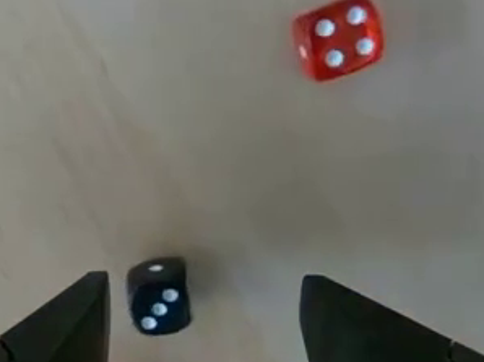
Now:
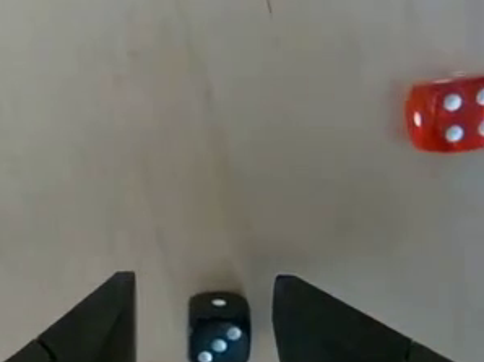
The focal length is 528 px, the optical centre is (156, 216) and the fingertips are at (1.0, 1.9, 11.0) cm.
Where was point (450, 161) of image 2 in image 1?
[342, 84]
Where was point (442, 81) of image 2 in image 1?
[312, 10]
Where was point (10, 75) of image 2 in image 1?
out of view
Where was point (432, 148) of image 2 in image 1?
[321, 76]
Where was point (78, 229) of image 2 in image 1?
[17, 223]
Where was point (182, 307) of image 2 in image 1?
[123, 278]
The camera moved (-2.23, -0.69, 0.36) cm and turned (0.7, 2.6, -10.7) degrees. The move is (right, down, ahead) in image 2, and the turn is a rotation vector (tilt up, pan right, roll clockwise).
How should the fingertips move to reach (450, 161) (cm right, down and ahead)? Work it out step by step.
In image 1: (342, 84)
Lens distortion: small
Corrected for the turn = (342, 84) rotated by (-0.7, -2.6, 10.7) degrees = (335, 127)
Parallax in x = 335 - 450 = -115 px
Pixels from centre = 335 - 156 = 179 px
Depth = (focal length * move right - pixels from centre * move ahead) / parallax = (528 * (-2.23) - 179 * 0.36) / (-115) = (-1177.44 - 64.44) / (-115) = -1241.88 / (-115) = 10.8 cm
Right of the camera = (x - centre x) * depth / focal length = (450 - 156) * 10.8 / 528 = 6.0 cm
Down from the camera = (y - centre y) * depth / focal length = (161 - 216) * 10.8 / 528 = -1.1 cm
Offset = (right, down, depth) - fingertips = (6.0, -1.1, 10.8) - (1.0, 1.9, 11.0) = (5.0, -3.0, -0.2) cm
Between the fingers? no
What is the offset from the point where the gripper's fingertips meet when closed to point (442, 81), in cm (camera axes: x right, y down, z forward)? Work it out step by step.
In image 1: (312, 10)
Lens distortion: small
Corrected for the turn = (312, 10) rotated by (-0.7, -2.6, 10.7) degrees = (320, 50)
Parallax in x = 320 - 442 = -122 px
Pixels from centre = 320 - 156 = 164 px
Depth = (focal length * move right - pixels from centre * move ahead) / parallax = (528 * (-2.23) - 164 * 0.36) / (-122) = (-1177.44 - 59.04) / (-122) = -1236.48 / (-122) = 10.1 cm
Right of the camera = (x - centre x) * depth / focal length = (442 - 156) * 10.1 / 528 = 5.5 cm
Down from the camera = (y - centre y) * depth / focal length = (81 - 216) * 10.1 / 528 = -2.6 cm
Offset = (right, down, depth) - fingertips = (5.5, -2.6, 10.1) - (1.0, 1.9, 11.0) = (4.5, -4.5, -0.9) cm
Between the fingers? no
